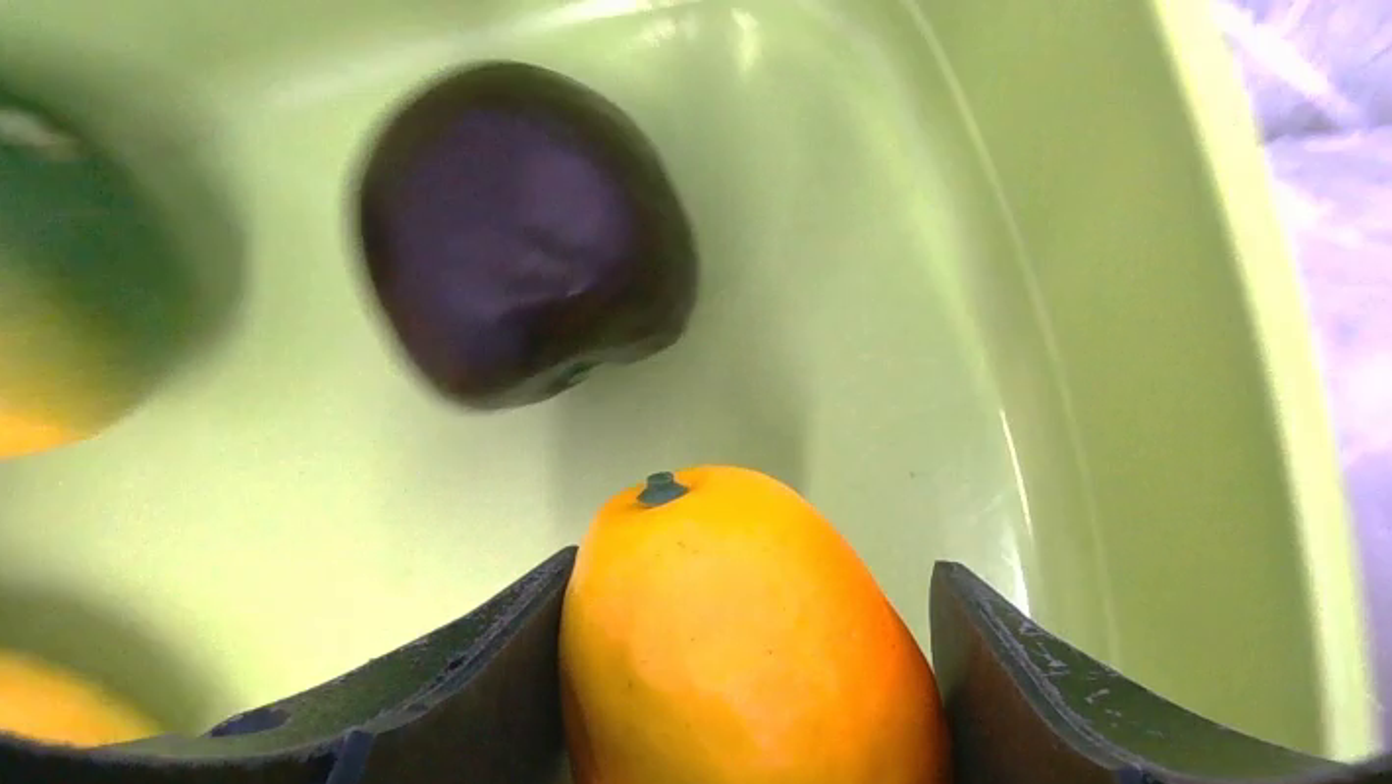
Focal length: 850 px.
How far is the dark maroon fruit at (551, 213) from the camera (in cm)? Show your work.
Real size ≈ 5.7 cm
Edges: (373, 289), (662, 167)
Size in pixels = √((662 - 373)² + (289 - 167)²) = 314 px
Distance from the camera = focal length × real size / size in pixels = 850 × 5.7 / 314 = 15.4 cm
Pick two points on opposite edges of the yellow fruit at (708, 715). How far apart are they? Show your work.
Real size ≈ 4.9 cm
Edges: (565, 730), (934, 692)
Size in pixels = √((934 - 565)² + (730 - 692)²) = 371 px
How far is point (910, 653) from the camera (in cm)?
11.7
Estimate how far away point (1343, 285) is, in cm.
20.6
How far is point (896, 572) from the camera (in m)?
0.211
